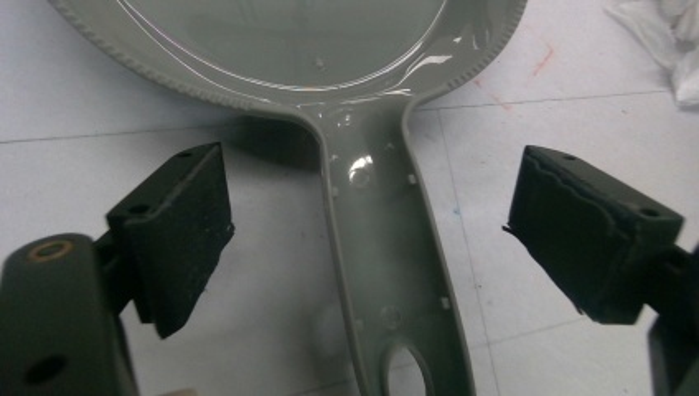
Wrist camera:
Operator: How far away does pixel x=531, y=169 sit from the point where this was shot?
1: 9.1 centimeters 2: 2.0 centimeters 3: 4.2 centimeters 4: 0.9 centimeters
Robot: 1: 9.1 centimeters
Operator: which is nearer, pixel x=671, y=65 or pixel x=180, y=30
1: pixel x=180, y=30 2: pixel x=671, y=65
Robot: 1: pixel x=180, y=30
Operator: Is pixel x=586, y=238 nearer to the camera than pixel x=561, y=18, or the other way round?
1: pixel x=586, y=238 2: pixel x=561, y=18
Robot: 1: pixel x=586, y=238
Operator: What distance separates pixel x=241, y=268 from the camera?
1: 24.1 centimeters 2: 11.5 centimeters
Robot: 2: 11.5 centimeters
Operator: the depth at pixel x=478, y=251?
1: 29.4 centimeters 2: 13.4 centimeters 3: 6.1 centimeters
Robot: 2: 13.4 centimeters
Operator: Between pixel x=478, y=251 and pixel x=561, y=18, how far is it?
1: 26.6 centimeters 2: 17.8 centimeters 3: 40.0 centimeters 4: 11.8 centimeters
Robot: 4: 11.8 centimeters
